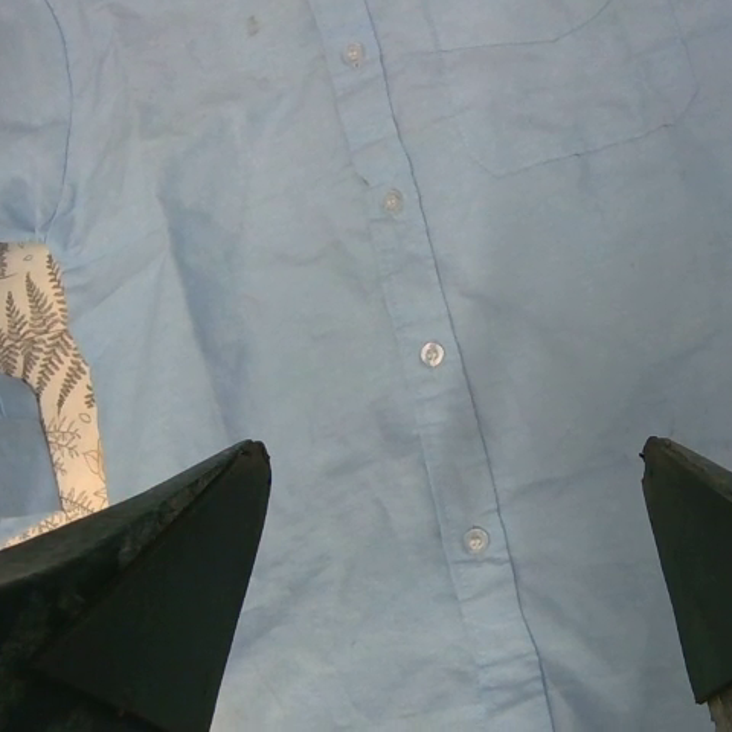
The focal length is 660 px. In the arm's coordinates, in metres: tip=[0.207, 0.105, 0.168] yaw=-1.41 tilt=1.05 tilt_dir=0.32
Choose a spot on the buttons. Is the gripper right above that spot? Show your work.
Buttons: at (430, 354)
Where the gripper would land: (555, 464)
Gap right in the picture ≈ -0.060 m
Gap up in the picture ≈ 0.054 m
Picture right, in the arm's axes = (cos(yaw), sin(yaw)) = (cos(-1.41), sin(-1.41)) = (0.160, -0.987)
Picture up, in the arm's axes = (-sin(yaw), cos(yaw)) = (0.987, 0.160)
Move = gap right * picture right + gap up * picture up = -0.060 * (0.160, -0.987) + 0.054 * (0.987, 0.160) = (0.044, 0.068) m
Target = tip + move = (0.207, 0.105) + (0.044, 0.068) = (0.251, 0.173) m
Length of the move = sqrt(0.044^2 + 0.068^2) = 0.081 m
Lined up (within 0.02 m)? 0.081 >= 0.02, so no
